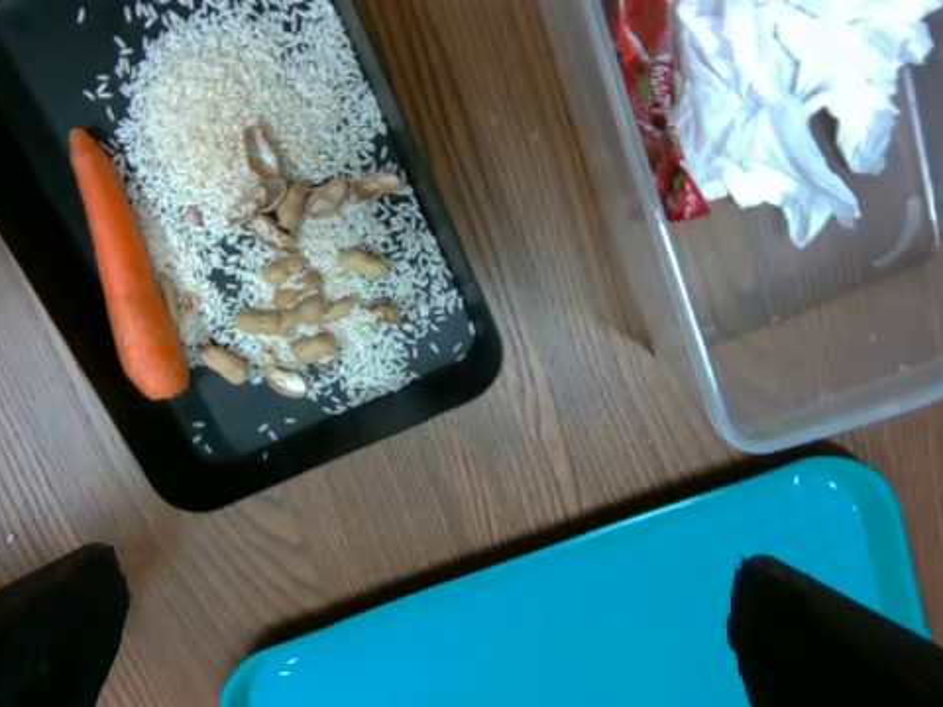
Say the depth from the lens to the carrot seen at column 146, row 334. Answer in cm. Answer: 30.9 cm.
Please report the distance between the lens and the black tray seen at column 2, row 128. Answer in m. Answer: 0.302 m.
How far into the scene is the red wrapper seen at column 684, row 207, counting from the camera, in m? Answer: 0.272 m.
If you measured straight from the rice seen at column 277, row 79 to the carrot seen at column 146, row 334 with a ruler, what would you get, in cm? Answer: 13.8 cm.
